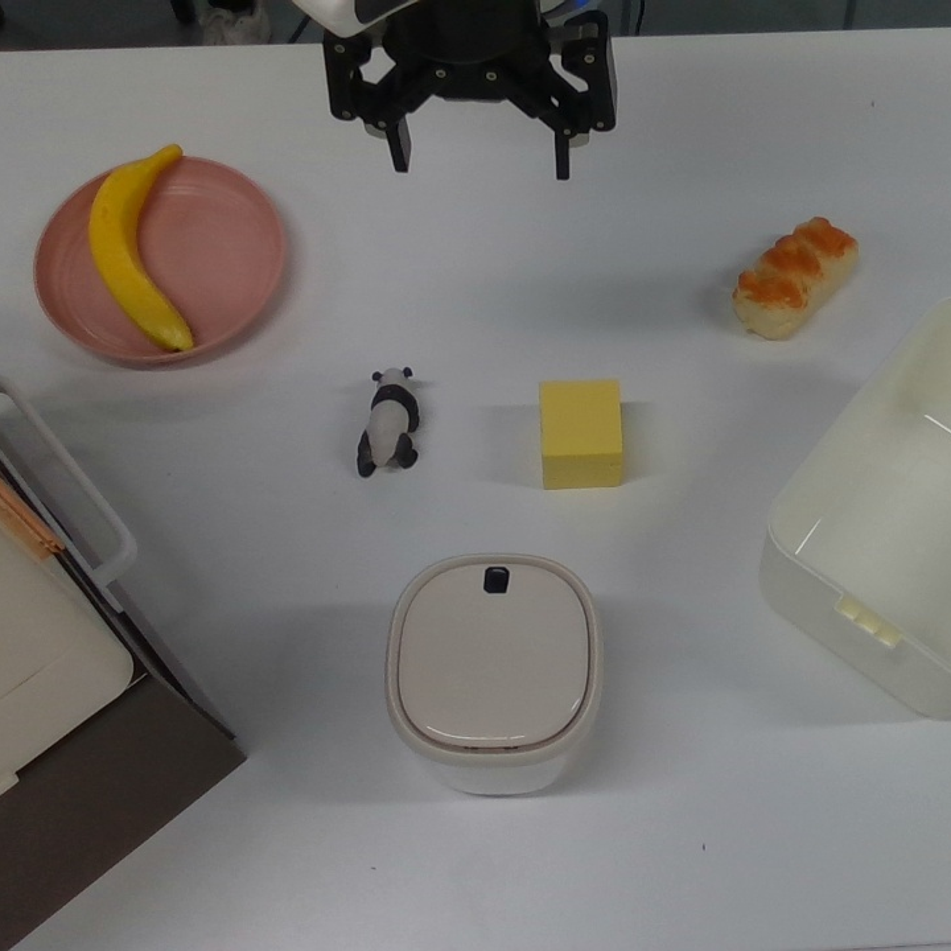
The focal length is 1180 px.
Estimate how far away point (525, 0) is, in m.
0.554
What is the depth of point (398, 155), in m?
0.666
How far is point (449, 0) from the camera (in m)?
0.527
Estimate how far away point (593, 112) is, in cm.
62.4
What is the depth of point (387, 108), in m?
0.630
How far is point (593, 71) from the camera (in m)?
0.596
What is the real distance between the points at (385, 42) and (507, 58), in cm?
6.2
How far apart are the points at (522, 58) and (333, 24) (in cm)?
12.9
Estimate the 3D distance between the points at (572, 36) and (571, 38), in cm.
0.2
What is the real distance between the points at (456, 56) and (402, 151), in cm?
12.0
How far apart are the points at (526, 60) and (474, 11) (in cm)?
6.2
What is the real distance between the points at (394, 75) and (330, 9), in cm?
14.8
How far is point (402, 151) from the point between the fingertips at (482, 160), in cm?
4.7
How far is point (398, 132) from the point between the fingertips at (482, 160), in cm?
5.3
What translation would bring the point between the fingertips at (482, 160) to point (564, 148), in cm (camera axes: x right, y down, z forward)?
4.8, -0.1, -2.3
